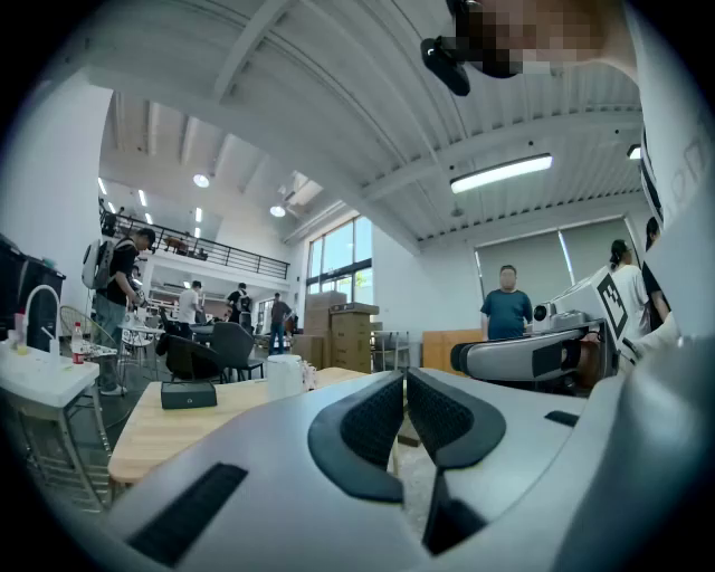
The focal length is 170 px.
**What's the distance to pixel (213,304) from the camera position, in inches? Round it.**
Looks like 232in.

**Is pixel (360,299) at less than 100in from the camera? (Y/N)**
N.

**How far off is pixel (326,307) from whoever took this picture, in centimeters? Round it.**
The depth is 307cm.

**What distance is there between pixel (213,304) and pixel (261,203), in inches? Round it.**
Just about 188in.

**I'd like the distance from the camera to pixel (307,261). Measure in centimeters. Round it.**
That's 621cm.

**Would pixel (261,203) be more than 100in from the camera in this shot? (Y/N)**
Y.

